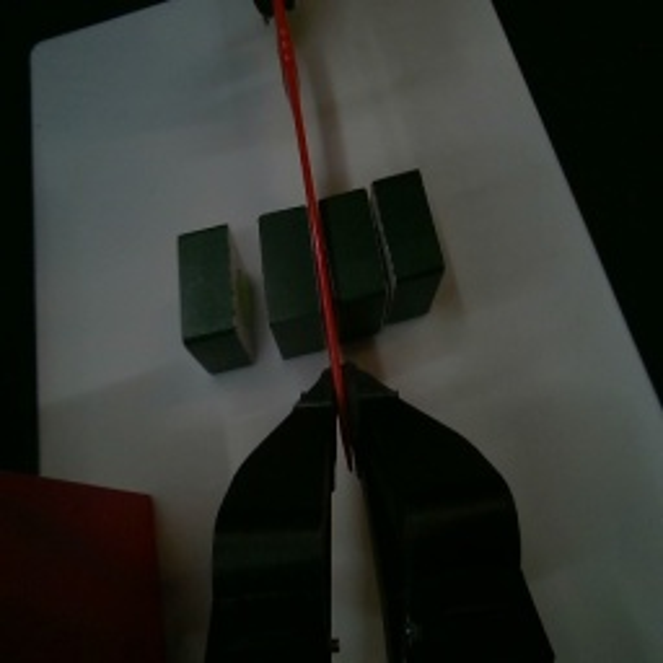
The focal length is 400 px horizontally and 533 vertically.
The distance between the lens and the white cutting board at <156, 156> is 22.1 cm.
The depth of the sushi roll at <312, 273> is 15.6 cm.
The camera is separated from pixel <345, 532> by 16.8 cm.
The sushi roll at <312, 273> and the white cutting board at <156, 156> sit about 12.5 cm from each other.
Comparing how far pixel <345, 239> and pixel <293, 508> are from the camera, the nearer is pixel <293, 508>.
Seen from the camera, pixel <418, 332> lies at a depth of 18.7 cm.
